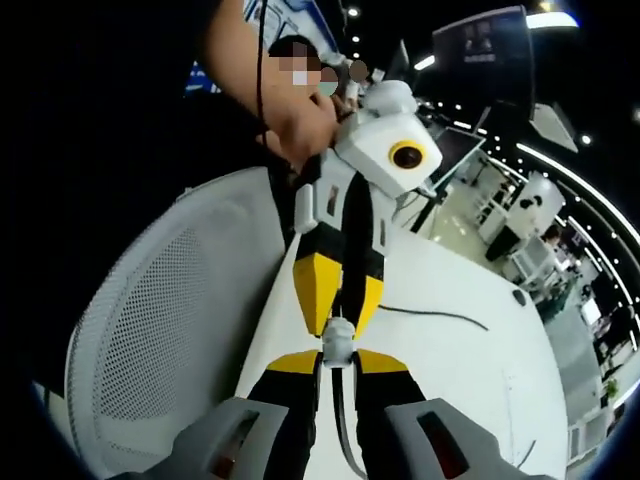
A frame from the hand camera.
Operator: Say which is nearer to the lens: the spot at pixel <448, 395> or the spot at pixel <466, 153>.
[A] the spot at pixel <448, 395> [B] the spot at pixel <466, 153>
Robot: A
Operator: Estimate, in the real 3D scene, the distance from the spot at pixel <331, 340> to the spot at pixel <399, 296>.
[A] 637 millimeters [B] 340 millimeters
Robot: B
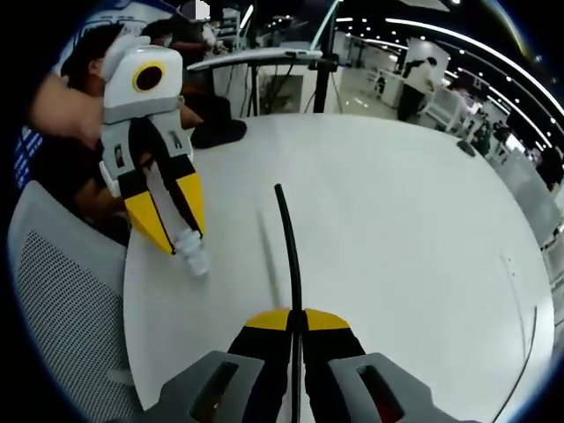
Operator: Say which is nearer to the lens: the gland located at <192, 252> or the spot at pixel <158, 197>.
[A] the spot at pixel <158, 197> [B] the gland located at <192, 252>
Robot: B
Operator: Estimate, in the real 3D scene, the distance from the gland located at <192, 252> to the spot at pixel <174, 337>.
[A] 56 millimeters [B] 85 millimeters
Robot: B
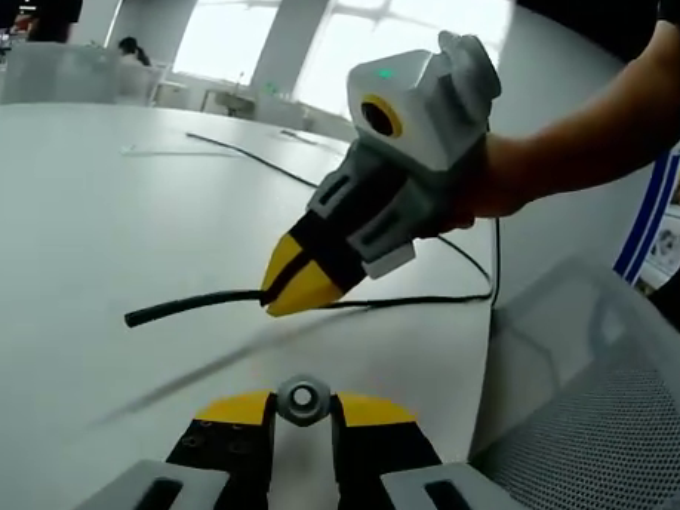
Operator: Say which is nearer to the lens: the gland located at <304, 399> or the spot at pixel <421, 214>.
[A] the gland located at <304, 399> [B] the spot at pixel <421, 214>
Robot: A
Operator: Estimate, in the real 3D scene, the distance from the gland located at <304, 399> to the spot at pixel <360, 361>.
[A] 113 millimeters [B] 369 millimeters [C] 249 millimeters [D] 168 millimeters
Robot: A
